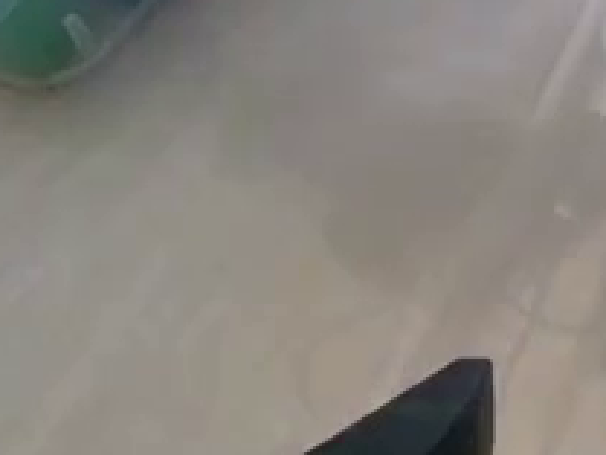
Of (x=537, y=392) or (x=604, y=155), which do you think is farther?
(x=604, y=155)

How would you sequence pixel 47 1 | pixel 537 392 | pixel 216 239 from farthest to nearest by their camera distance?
pixel 47 1 → pixel 216 239 → pixel 537 392

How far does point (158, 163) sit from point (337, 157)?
2.27 inches

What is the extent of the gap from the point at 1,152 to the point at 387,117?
0.125 metres

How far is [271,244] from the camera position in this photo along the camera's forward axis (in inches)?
11.52

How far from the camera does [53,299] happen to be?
0.984ft

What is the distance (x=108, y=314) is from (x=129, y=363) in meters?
0.019

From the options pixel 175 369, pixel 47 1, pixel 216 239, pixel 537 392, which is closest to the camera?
pixel 537 392

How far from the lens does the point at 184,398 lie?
0.270 m

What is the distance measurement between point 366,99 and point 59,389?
12.6 centimetres

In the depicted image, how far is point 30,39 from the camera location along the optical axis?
1.116ft

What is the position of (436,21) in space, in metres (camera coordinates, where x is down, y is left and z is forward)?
(-0.072, -0.047, 0.330)

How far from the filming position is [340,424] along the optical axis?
10.00 inches

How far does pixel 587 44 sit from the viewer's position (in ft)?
1.010

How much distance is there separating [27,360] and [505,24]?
18.2cm

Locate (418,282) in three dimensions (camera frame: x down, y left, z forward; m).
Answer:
(0.016, -0.034, 0.272)

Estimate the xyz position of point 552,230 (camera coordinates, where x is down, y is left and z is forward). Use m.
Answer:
(0.001, -0.073, 0.270)

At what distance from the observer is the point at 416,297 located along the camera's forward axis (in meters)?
0.269

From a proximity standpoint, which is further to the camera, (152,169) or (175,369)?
(152,169)

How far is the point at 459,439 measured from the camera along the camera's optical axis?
84 millimetres

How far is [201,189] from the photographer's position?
1.020 feet

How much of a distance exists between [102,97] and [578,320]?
18.1 cm
